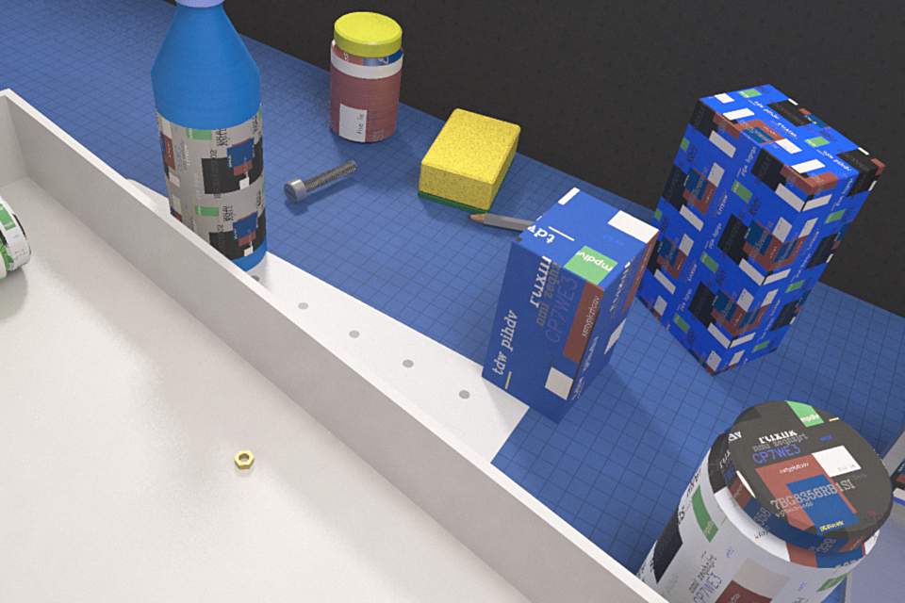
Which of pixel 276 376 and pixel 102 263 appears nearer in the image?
pixel 276 376

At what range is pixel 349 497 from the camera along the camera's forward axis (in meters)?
0.470

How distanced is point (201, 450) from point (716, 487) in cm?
29.1

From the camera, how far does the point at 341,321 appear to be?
572 millimetres

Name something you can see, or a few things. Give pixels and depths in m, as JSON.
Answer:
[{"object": "box", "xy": [749, 223], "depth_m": 0.512}, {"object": "sponge", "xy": [468, 162], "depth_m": 0.669}]

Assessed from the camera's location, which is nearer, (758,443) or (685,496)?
(758,443)

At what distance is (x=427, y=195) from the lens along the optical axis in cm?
68.2

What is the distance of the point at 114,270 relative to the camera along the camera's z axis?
57.6 cm

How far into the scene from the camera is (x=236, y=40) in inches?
19.48

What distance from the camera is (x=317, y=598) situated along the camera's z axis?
42.4cm

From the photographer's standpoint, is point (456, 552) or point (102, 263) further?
point (102, 263)

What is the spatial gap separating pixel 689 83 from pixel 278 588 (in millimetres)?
557

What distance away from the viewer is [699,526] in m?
0.364

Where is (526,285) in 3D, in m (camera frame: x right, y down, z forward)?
(0.044, -0.009, 0.481)

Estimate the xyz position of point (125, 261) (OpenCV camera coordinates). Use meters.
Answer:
(-0.234, -0.029, 0.584)

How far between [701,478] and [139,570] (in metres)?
0.286

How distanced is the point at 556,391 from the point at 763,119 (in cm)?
21.5

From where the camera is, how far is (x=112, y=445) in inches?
18.68
